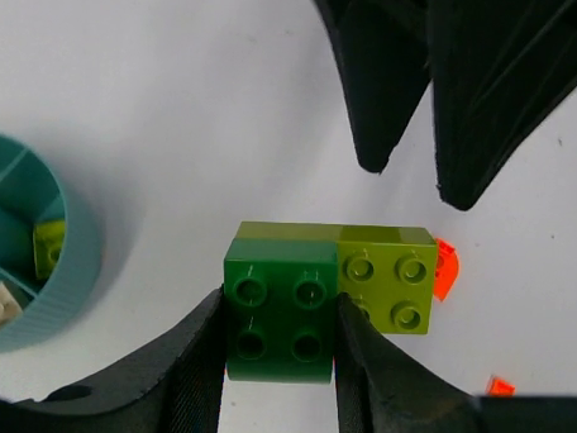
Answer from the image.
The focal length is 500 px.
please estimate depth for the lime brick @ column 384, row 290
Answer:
15 cm
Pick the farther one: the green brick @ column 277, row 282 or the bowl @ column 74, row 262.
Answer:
The bowl
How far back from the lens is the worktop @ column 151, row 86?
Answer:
46 cm
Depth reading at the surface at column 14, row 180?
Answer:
34 cm
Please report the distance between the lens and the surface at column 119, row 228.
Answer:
42 cm
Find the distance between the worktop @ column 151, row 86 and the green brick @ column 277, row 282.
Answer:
38 cm
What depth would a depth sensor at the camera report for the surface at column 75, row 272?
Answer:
34 cm
